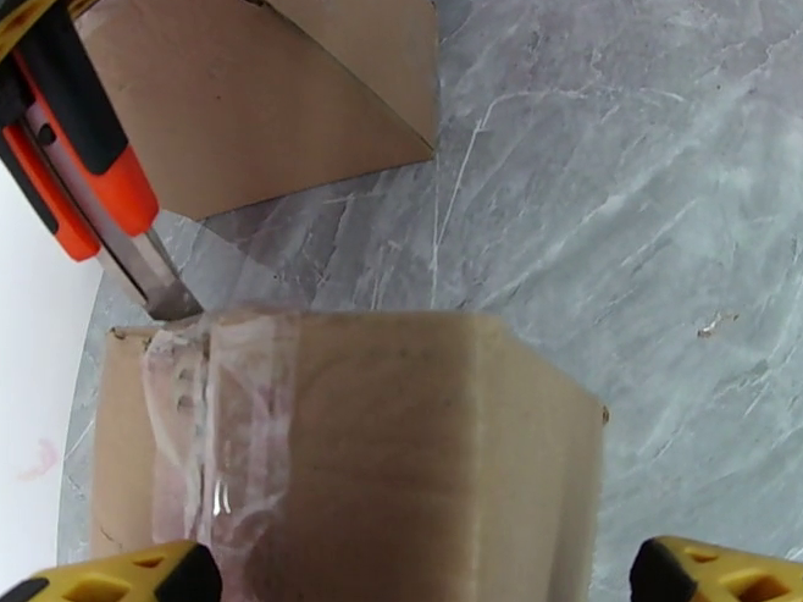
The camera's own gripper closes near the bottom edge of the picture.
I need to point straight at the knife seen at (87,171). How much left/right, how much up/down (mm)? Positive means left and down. (75, -72)
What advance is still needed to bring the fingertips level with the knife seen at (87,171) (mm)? 35
